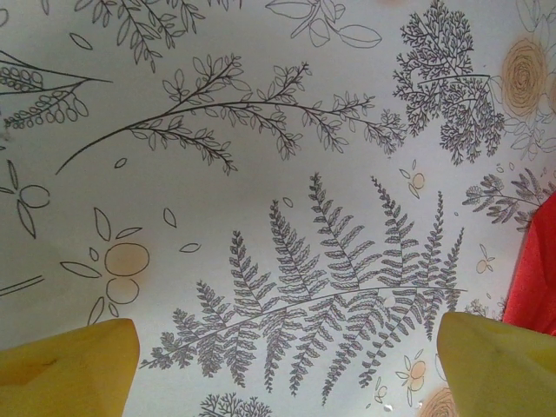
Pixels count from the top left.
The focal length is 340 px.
Q: Measure the surface at (79, 302) to the surface at (92, 76), straight line. Answer in a sentence.
A: The actual distance between the surface at (79, 302) and the surface at (92, 76) is close to 6.6 centimeters.
Q: How much extra distance from the camera does the surface at (506, 262) have compared with the surface at (79, 302)? Answer in a sentence.
A: The depth of the surface at (506, 262) exceeds that of the surface at (79, 302) by 9.8 centimeters.
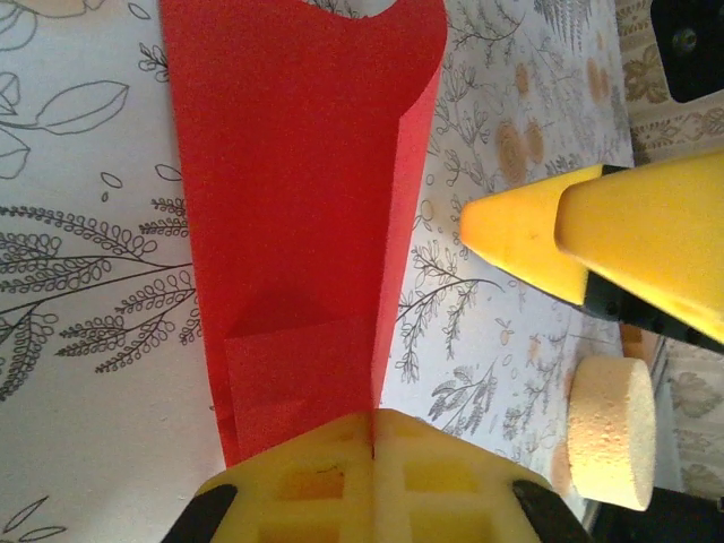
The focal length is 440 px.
Q: Measure the surface at (546, 367) to the surface at (588, 55), straight line. Answer in a sentence.
A: The actual distance between the surface at (546, 367) and the surface at (588, 55) is close to 28.8 centimeters.
Q: How much extra distance from the camera does the surface at (546, 367) have compared with the surface at (139, 277)? Answer in a sentence.
A: The depth of the surface at (546, 367) exceeds that of the surface at (139, 277) by 17.6 centimeters.
